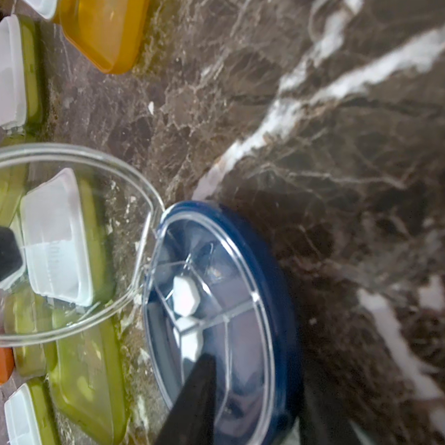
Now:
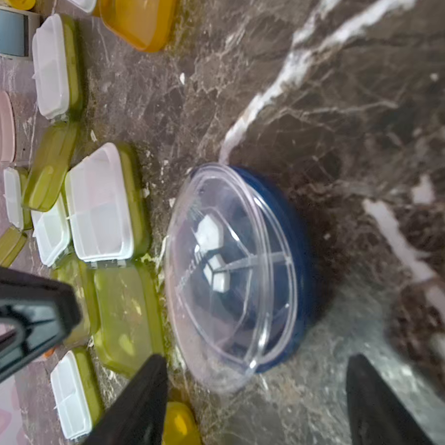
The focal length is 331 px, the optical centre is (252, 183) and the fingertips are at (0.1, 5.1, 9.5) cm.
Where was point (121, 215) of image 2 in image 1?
[78, 252]
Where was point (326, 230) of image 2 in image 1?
[312, 314]
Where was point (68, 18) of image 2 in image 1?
[27, 20]
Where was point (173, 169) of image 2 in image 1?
[140, 209]
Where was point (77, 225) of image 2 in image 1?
[31, 256]
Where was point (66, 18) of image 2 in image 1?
[25, 20]
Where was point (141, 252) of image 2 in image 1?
[102, 296]
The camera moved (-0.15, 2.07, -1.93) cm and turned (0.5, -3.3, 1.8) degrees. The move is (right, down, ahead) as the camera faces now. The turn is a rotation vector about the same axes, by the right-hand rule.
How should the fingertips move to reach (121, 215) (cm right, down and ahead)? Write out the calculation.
Same point in image 1: (78, 252)
Lens distortion: small
Without the rotation = (78, 252) rotated by (-0.5, 3.3, -1.8) degrees = (104, 258)
Shift in y = 258 - 215 = 43 px
Pixels from centre = 258 - 183 = 75 px
Depth = (focal length · move down - pixels from centre · move ahead) / shift = (331 · 2.07 - 75 · (-1.93)) / 43 = (685.17 - (-144.75)) / 43 = 829.92 / 43 = 19.3 cm
Right of the camera ≈ -7.6 cm
Down from the camera ≈ 1.7 cm
From the fingertips = (right, down, depth) - fingertips = (-7.6, 1.7, 19.3) - (0.1, 5.1, 9.5) = (-7.7, -3.4, 9.8) cm
Is that point where the fingertips would close? no
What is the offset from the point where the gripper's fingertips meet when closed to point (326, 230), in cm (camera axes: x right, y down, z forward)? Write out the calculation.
Same point in image 1: (312, 314)
Lens distortion: small
Without the rotation = (312, 314) rotated by (-0.5, 3.3, -1.8) degrees = (336, 317)
Shift in y = 317 - 230 = 87 px
Pixels from centre = 317 - 183 = 134 px
Depth = (focal length · move down - pixels from centre · move ahead) / shift = (331 · 2.07 - 134 · (-1.93)) / 87 = (685.17 - (-258.62)) / 87 = 943.79 / 87 = 10.8 cm
Right of the camera ≈ 2.4 cm
Down from the camera ≈ 1.4 cm
From the fingertips = (right, down, depth) - fingertips = (2.4, 1.4, 10.8) - (0.1, 5.1, 9.5) = (2.3, -3.7, 1.3) cm
Is that point where the fingertips would close? no
